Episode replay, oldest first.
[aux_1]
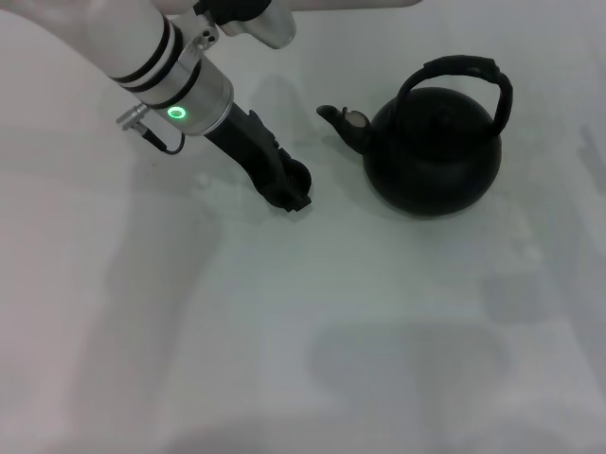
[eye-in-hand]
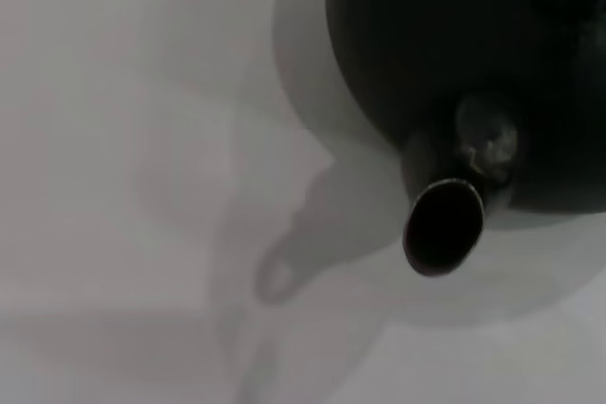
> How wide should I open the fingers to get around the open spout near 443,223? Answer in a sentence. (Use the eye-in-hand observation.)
From the image, the width of the open spout near 443,223 is estimated at 0.024 m.
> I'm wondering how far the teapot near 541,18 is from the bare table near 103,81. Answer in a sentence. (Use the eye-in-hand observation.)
The bare table near 103,81 and the teapot near 541,18 are 0.145 m apart.
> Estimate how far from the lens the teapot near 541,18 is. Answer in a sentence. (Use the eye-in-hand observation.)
The teapot near 541,18 appears at a camera distance of 0.188 m.
